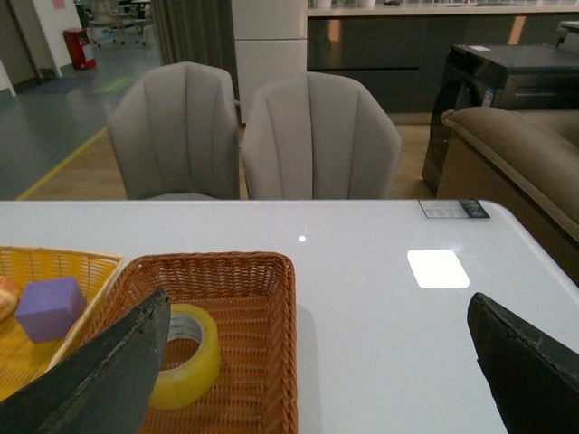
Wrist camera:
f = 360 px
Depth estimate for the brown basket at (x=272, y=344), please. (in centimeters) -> Maybe 46.7 cm.
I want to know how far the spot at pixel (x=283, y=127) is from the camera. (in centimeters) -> That's 104.1 cm.
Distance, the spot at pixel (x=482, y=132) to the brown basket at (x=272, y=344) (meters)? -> Straight line: 1.280 m.
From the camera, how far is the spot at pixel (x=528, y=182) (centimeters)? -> It's roughly 110.3 cm from the lens.
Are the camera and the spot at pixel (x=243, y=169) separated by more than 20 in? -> yes
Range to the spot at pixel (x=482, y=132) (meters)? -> Looks like 1.368 m.
